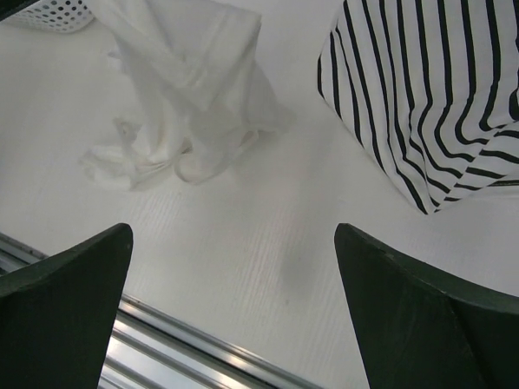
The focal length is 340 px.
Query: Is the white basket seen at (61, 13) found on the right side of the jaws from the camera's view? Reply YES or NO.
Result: NO
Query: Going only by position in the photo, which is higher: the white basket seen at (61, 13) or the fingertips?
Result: The white basket seen at (61, 13) is higher in the photo.
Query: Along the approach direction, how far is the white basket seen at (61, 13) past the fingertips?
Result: Estimated 36.2 centimetres.
